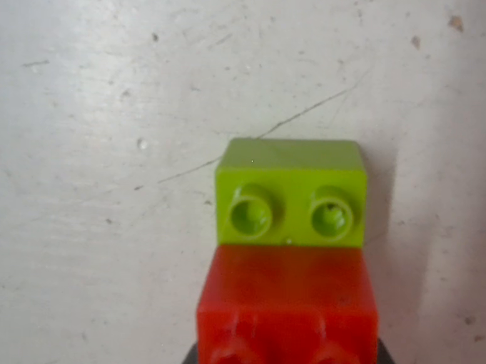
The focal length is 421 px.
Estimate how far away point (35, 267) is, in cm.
12.0
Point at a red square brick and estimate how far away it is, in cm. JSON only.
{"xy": [289, 332], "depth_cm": 7.5}
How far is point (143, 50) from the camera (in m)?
0.103
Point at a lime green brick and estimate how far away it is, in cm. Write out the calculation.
Position in the image: (292, 197)
Endpoints: (216, 191), (366, 194)
Span in the image = √((366 − 216)² + (194 − 191)²) = 150 px
Real span ≈ 3.2 cm
Distance = focal length × real span ÷ span in the image = 421 × 3.2 ÷ 150 = 9.0 cm
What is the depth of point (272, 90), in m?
0.104
